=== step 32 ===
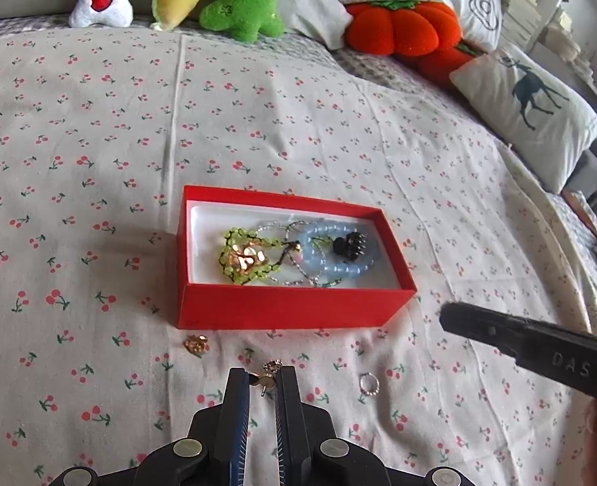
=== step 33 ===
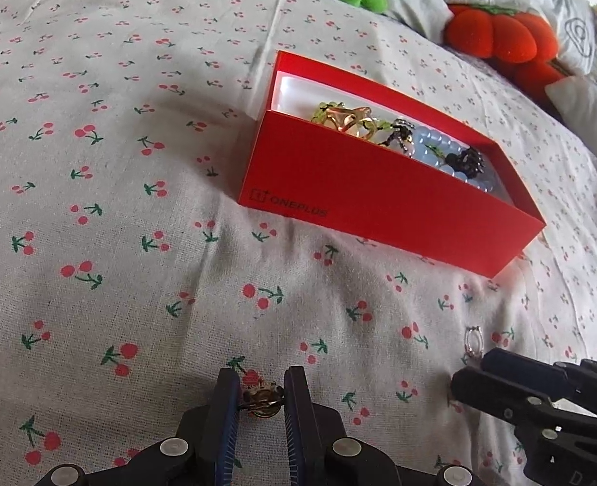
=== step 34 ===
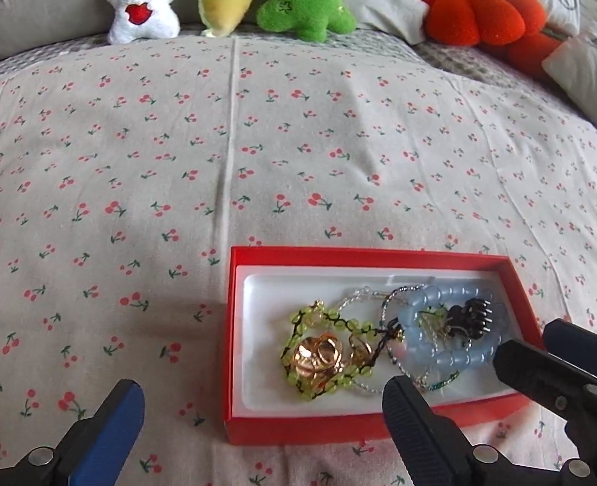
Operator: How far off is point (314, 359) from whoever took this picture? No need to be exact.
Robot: 16 cm from the camera.
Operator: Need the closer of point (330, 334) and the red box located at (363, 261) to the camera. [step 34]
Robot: Going with point (330, 334).
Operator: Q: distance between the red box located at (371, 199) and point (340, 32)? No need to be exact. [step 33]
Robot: approx 31 cm
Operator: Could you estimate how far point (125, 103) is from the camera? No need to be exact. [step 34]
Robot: About 33 cm from the camera.
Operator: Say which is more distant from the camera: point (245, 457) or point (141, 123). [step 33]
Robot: Point (141, 123) is further away.
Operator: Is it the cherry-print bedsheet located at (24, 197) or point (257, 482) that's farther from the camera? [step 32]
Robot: The cherry-print bedsheet located at (24, 197) is further.
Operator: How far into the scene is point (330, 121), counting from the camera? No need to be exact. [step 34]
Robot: It's roughly 35 cm from the lens.
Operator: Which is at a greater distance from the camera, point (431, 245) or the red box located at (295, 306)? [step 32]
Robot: Point (431, 245), it's more distant.
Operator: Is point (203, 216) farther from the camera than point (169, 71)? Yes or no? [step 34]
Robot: no
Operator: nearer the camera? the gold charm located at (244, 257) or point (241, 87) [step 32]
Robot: Looks like the gold charm located at (244, 257).
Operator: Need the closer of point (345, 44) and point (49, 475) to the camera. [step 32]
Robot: Point (49, 475).
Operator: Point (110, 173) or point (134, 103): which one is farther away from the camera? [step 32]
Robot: Point (134, 103) lies farther out.
